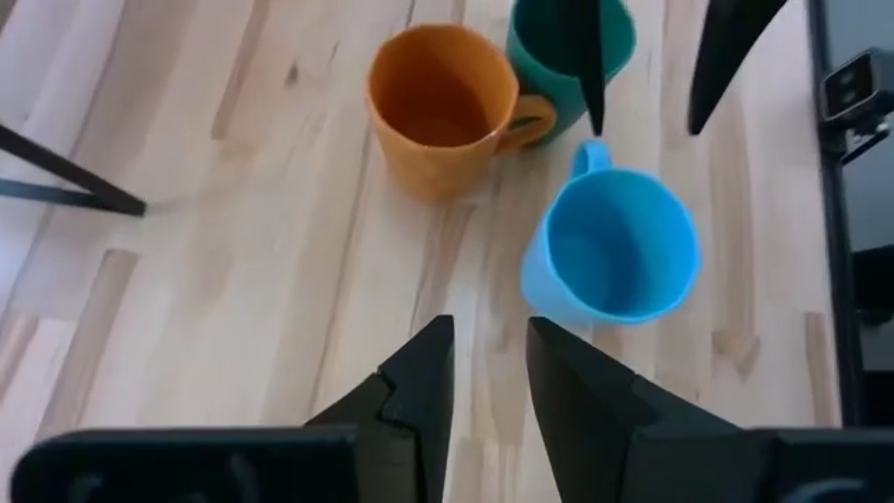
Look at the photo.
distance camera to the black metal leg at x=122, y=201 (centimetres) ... 29.9
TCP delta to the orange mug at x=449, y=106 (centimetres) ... left: 1.3, up: 4.5 and forward: 25.6
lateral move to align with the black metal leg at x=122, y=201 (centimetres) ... left: 23.0
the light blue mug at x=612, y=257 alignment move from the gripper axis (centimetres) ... right: 10.6 and down: 5.7
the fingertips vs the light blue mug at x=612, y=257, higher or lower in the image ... lower
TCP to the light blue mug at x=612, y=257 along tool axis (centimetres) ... 21.0
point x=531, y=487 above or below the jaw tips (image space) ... below
